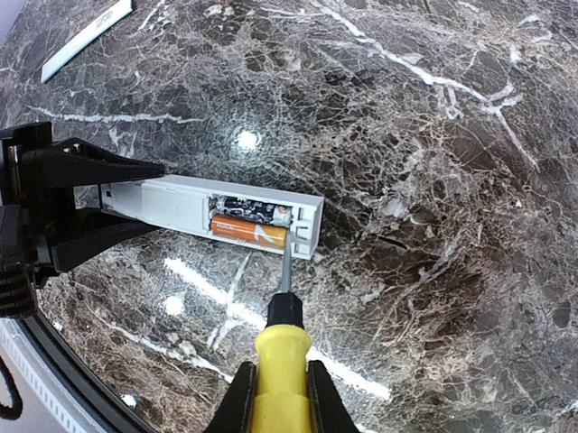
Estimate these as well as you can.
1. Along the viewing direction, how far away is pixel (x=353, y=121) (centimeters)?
17.3 cm
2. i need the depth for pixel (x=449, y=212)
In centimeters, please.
15.6 cm
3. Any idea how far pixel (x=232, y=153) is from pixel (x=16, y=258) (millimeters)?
140 mm
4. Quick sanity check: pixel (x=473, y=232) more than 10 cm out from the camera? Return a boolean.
True
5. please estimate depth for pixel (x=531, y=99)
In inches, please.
5.5 in
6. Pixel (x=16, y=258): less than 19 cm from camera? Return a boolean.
True
